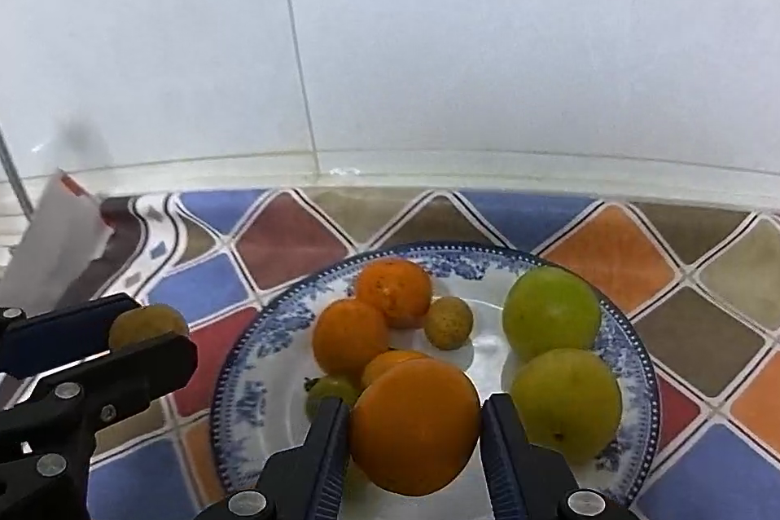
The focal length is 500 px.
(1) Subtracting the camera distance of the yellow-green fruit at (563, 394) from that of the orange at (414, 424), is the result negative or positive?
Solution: Negative
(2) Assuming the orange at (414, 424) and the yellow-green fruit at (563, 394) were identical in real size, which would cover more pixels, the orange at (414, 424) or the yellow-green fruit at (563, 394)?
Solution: The orange
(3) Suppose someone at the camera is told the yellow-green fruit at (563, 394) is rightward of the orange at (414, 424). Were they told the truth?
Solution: Yes
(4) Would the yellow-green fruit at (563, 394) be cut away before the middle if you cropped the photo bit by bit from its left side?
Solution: No
